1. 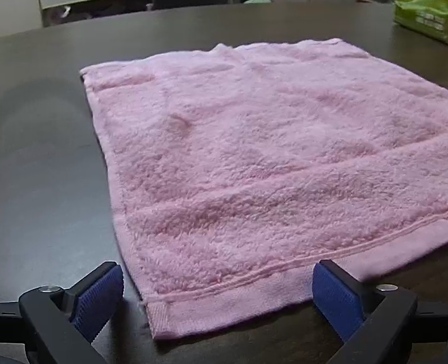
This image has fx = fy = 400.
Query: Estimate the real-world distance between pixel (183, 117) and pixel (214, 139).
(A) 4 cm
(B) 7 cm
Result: (A) 4 cm
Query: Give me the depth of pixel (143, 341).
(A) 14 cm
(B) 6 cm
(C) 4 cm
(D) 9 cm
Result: (A) 14 cm
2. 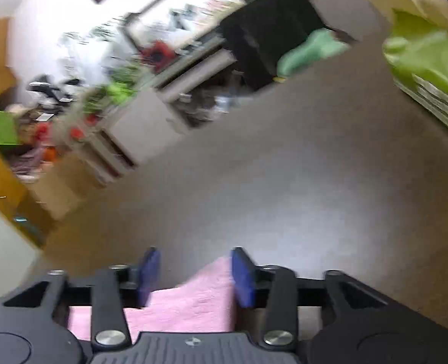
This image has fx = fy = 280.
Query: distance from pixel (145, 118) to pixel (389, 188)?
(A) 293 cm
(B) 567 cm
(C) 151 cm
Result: (C) 151 cm
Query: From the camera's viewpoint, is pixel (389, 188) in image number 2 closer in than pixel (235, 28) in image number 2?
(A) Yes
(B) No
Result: (A) Yes
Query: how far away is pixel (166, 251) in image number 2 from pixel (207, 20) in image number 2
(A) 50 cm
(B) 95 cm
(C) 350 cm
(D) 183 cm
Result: (D) 183 cm
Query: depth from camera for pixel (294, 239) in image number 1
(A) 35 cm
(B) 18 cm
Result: (B) 18 cm
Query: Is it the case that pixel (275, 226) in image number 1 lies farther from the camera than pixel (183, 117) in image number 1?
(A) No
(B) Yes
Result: (A) No
